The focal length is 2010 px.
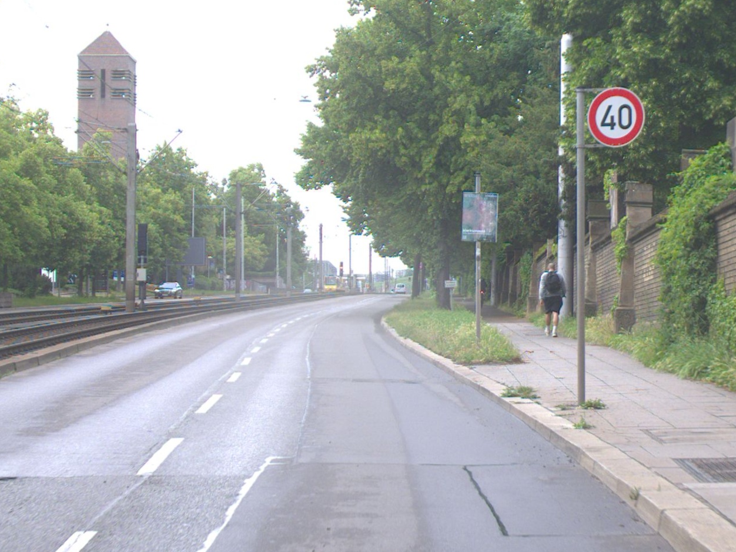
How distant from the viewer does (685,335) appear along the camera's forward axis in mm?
28363

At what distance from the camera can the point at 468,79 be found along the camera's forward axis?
256 ft

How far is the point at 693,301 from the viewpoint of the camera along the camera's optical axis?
91.5 ft

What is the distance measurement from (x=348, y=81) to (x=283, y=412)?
60306 mm

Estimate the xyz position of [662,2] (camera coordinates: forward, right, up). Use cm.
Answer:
(4155, 609, 564)

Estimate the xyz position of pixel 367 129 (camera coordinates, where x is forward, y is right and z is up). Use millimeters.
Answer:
(79796, -35, 5788)

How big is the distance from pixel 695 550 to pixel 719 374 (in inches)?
570

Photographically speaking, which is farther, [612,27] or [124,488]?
[612,27]

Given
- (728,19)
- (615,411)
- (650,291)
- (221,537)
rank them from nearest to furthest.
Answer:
1. (221,537)
2. (615,411)
3. (650,291)
4. (728,19)

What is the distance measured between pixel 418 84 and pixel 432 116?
93.6 inches

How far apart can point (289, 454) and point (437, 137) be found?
63.2 meters

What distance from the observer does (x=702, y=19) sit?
134 ft

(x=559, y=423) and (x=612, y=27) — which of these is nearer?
(x=559, y=423)

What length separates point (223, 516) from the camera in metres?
11.8

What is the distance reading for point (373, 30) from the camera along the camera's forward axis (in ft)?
260

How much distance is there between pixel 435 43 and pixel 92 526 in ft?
228

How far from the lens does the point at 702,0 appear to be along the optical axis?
40471 millimetres

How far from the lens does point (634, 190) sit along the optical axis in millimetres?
45394

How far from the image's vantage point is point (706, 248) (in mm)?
27261

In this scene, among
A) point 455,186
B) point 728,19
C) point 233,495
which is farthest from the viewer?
point 455,186

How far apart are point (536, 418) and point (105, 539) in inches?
367

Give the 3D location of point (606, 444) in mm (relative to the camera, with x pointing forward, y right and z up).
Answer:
(15287, 1816, -1270)

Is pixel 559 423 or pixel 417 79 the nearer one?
pixel 559 423
